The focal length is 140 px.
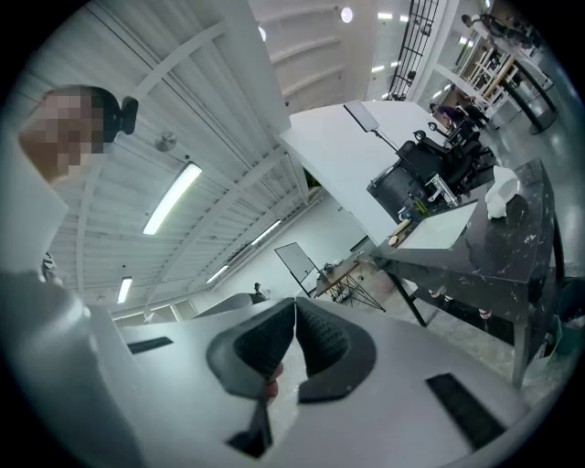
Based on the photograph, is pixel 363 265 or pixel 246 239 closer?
pixel 363 265

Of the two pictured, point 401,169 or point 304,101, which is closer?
point 401,169

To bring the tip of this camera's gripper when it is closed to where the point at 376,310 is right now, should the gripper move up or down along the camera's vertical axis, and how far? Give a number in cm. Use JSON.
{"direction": "down", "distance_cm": 109.7}

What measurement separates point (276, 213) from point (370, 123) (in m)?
3.338

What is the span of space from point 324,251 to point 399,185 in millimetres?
3462

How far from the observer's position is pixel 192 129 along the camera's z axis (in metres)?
1.167

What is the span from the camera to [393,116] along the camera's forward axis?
7.042 feet

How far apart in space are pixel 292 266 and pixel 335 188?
2081 millimetres

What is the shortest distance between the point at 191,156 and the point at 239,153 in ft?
2.596

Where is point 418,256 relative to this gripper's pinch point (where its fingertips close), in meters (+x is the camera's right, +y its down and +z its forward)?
(0.550, 0.064, 0.361)

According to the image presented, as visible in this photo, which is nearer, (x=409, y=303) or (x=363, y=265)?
(x=409, y=303)

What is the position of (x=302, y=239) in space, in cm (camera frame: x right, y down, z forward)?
(34.3, 37.1, 481.8)

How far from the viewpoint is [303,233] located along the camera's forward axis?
15.856 ft

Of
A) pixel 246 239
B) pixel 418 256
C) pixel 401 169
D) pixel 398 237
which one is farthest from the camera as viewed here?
pixel 246 239

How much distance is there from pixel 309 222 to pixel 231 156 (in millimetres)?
3446

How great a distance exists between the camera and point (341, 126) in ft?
7.402

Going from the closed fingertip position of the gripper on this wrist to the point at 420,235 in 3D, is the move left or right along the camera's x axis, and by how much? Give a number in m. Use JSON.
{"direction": "right", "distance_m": 0.767}

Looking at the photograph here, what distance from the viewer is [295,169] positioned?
286.8 cm

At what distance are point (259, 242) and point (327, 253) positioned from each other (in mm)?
2381

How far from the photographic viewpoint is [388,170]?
4.986 feet

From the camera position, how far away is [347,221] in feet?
15.302

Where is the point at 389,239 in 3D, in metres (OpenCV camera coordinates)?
(0.702, 0.076, 0.872)

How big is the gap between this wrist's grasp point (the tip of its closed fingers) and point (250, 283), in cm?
496.8

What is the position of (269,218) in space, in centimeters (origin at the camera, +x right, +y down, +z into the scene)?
(-71.0, -32.2, 418.2)

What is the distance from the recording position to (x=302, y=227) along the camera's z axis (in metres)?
4.857

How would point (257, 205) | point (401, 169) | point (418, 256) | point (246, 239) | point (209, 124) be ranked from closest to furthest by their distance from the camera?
1. point (418, 256)
2. point (209, 124)
3. point (401, 169)
4. point (257, 205)
5. point (246, 239)

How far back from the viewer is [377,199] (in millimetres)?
1720
